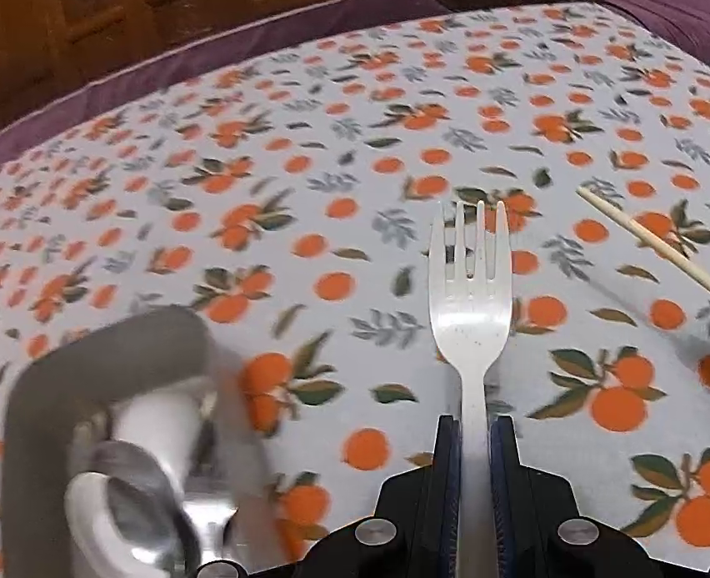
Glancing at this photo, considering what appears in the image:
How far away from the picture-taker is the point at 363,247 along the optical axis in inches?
12.19

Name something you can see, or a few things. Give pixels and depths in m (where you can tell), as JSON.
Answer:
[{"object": "white plastic fork", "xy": [472, 321]}, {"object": "metal spoon", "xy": [142, 513], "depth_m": 0.190}, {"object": "tablecloth", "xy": [392, 138], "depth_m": 0.389}, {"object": "grey container", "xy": [52, 395], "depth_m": 0.236}, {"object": "wooden chopstick", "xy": [643, 237]}]

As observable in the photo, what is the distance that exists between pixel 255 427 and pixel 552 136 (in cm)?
29.6

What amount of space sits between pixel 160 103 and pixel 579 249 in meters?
0.484

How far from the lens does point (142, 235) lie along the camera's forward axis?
1.194 ft

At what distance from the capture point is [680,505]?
17.0 centimetres

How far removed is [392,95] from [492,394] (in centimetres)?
31.1

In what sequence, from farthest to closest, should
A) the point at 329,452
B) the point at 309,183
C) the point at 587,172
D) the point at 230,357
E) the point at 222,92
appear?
the point at 222,92
the point at 309,183
the point at 587,172
the point at 230,357
the point at 329,452

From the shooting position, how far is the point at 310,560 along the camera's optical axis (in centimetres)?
7.5

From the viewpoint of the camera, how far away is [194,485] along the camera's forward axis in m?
0.207

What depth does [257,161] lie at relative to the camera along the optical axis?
40.3cm

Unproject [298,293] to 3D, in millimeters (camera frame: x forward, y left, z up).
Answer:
(294, 33, -2)

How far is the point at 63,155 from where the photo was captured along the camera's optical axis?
51.0 cm

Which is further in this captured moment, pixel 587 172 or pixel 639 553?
pixel 587 172

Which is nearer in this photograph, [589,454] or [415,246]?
[589,454]

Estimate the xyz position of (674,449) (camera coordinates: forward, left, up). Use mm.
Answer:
(187, -139, -72)

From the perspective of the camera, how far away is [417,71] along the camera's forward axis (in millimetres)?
471

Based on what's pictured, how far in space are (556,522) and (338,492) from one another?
0.148m
